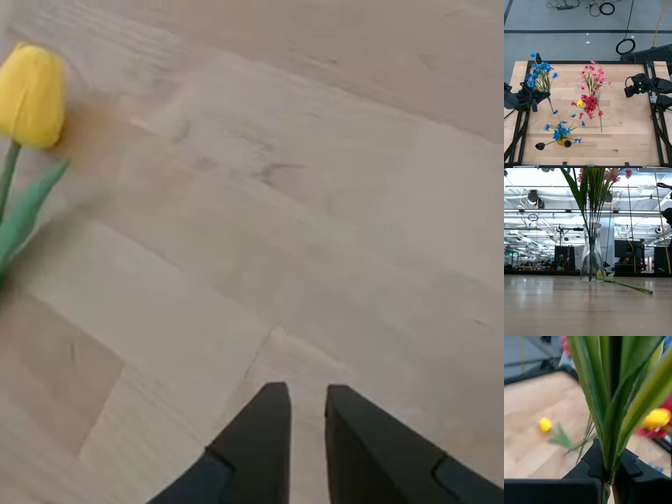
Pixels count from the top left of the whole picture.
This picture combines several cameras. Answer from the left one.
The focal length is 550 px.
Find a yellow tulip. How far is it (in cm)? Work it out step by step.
Position in the image: (27, 94)
Edges: (19, 143), (41, 46)
Apparent span = √((41 - 19)² + (143 - 46)²) = 99 px
Physical span ≈ 4.5 cm
Depth = focal length · physical span / apparent span = 550 · 4.5 / 99 = 25.0 cm
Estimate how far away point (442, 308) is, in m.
0.190
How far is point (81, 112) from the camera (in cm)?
27.2
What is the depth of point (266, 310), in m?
0.216
